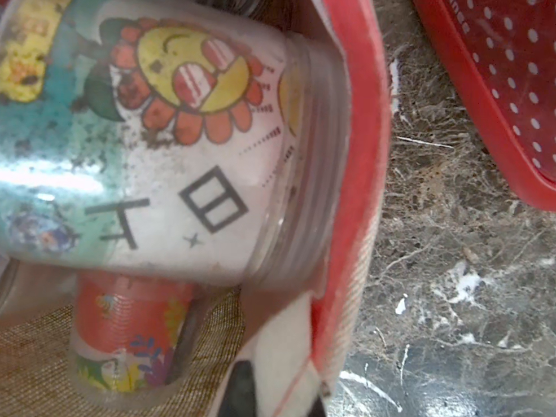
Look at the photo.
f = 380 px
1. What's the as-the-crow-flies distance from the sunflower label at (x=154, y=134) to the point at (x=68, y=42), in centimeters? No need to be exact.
3 centimeters.
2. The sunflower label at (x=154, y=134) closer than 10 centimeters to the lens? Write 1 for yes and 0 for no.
1
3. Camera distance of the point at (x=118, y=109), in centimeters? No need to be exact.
8 centimeters.
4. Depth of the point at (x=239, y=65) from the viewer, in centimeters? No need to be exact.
9 centimeters.
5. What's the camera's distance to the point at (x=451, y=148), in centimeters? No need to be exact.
28 centimeters.
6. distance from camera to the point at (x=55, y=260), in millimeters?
94 millimeters.
